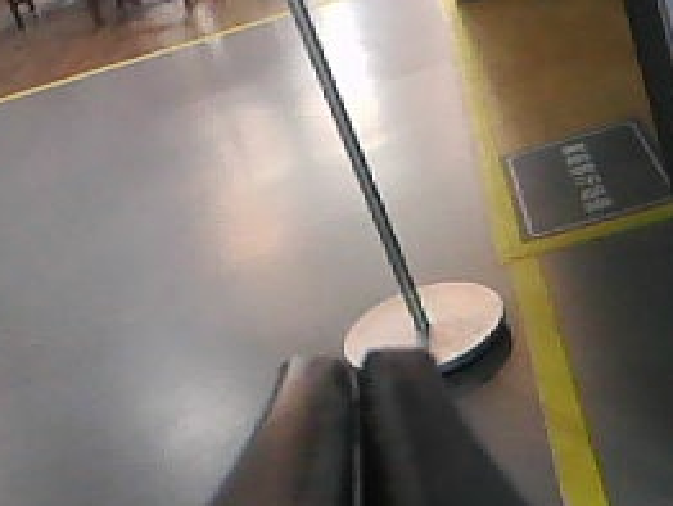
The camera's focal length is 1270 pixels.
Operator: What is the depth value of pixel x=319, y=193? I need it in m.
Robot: 2.90 m
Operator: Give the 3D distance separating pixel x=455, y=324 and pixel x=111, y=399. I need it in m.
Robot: 0.66 m
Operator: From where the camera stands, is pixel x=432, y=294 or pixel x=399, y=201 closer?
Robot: pixel x=432, y=294
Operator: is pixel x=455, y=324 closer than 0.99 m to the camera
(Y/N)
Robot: N
